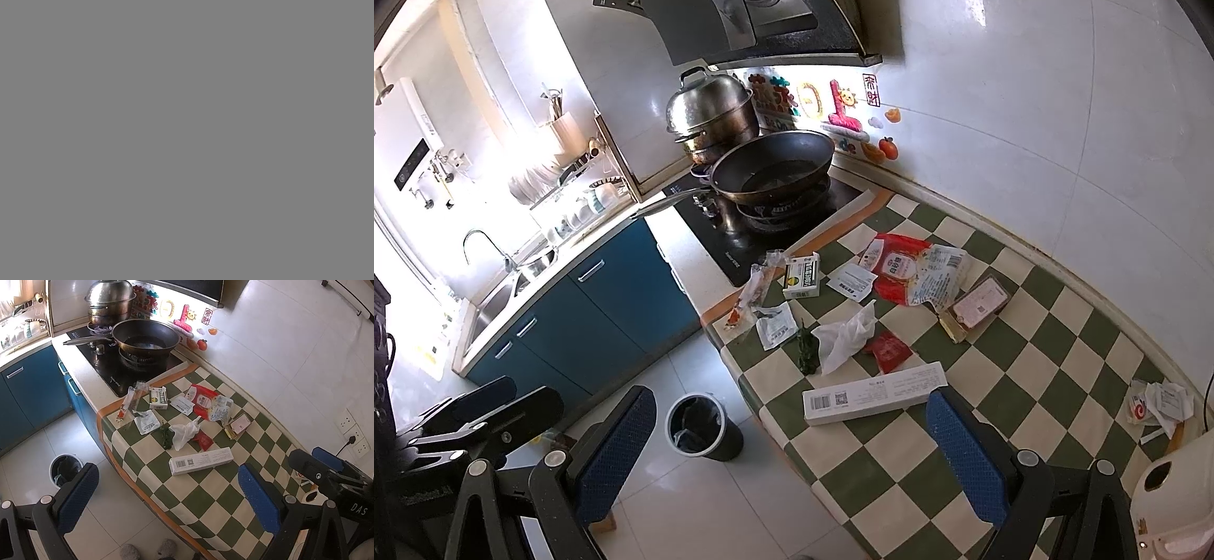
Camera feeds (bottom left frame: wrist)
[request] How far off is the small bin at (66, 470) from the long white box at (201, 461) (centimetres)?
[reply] 92.9 cm
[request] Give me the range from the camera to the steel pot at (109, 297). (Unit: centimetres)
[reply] 66.6 cm
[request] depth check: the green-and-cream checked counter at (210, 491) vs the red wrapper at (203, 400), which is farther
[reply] The red wrapper
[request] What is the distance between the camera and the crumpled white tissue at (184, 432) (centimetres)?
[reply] 53.3 cm
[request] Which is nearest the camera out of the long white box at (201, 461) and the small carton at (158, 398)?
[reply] The long white box
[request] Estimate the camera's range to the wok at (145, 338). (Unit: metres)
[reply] 0.770 m
